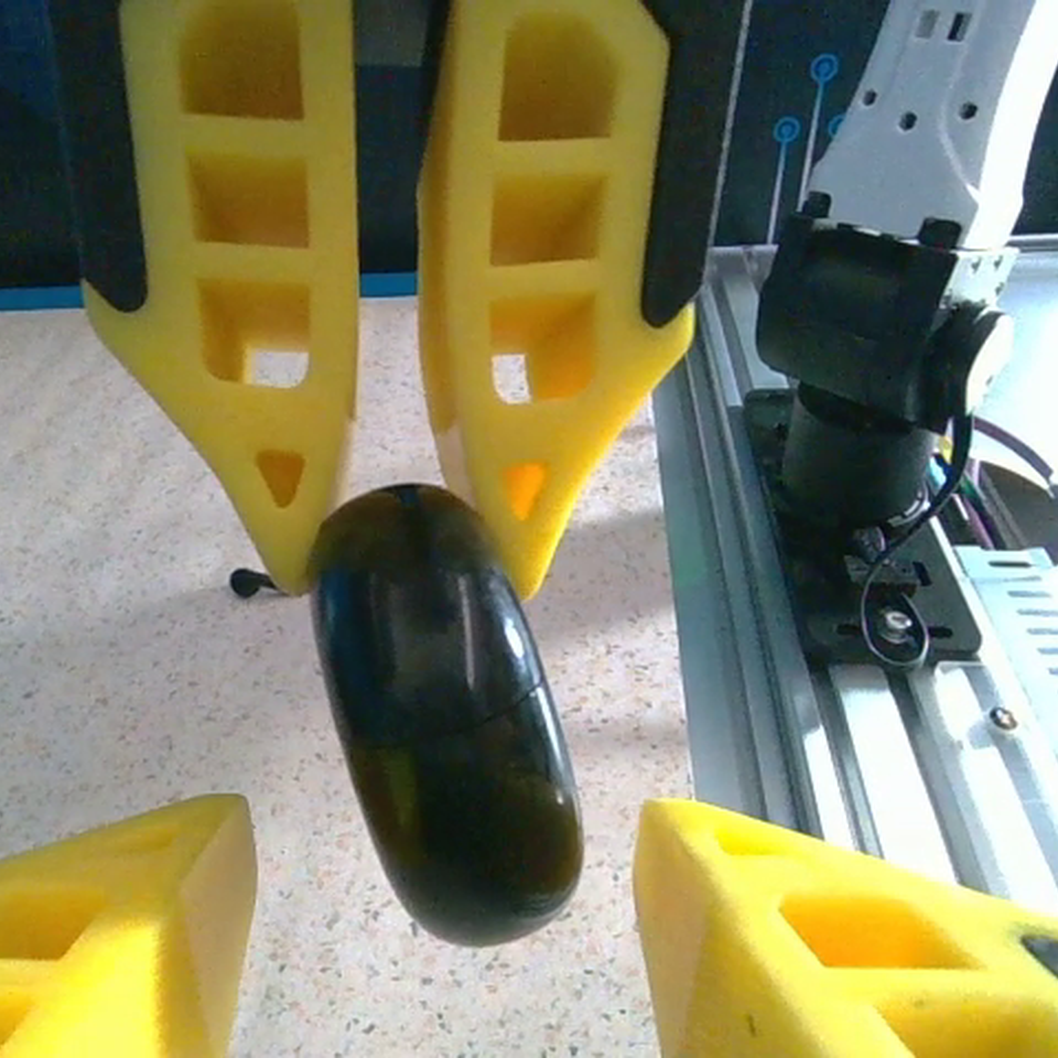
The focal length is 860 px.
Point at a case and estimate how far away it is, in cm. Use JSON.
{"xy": [444, 739], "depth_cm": 7.3}
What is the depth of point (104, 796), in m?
0.34
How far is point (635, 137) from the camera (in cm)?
7.9
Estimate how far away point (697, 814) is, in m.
0.08
